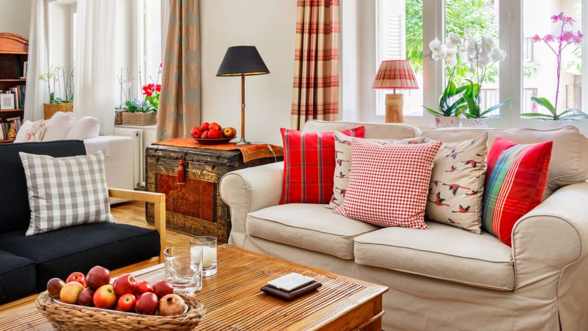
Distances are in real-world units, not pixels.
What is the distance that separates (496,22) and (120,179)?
362cm

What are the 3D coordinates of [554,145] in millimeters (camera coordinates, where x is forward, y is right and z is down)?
(2285, 1191, -91)

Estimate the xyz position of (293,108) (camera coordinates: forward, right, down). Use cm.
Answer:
(380, -1, -44)

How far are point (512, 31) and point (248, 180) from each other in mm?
1873

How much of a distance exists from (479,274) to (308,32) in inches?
93.4

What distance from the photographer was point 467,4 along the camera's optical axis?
3.28m

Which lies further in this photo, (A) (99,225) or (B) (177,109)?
(B) (177,109)

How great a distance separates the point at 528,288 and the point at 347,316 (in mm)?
766

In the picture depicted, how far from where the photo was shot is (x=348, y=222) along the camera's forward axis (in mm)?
2428

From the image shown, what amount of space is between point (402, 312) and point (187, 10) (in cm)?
348

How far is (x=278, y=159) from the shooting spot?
12.6 ft

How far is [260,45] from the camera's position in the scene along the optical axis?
423 cm

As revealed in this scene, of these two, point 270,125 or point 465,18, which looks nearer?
point 465,18

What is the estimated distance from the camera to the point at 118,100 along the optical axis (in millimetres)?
5902

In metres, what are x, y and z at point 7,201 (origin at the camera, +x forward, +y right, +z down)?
(2.42, -1.39, 0.17)

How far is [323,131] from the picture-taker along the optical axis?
3.13 meters

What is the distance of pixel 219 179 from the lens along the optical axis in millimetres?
3492

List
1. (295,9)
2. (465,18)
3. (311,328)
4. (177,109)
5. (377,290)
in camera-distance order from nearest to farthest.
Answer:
(311,328)
(377,290)
(465,18)
(295,9)
(177,109)

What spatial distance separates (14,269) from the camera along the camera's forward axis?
6.41ft

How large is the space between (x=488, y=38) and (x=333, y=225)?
1475mm

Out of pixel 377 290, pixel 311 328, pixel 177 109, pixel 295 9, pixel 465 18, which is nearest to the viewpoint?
pixel 311 328

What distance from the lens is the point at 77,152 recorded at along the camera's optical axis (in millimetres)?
2758

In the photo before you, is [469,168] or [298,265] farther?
[469,168]
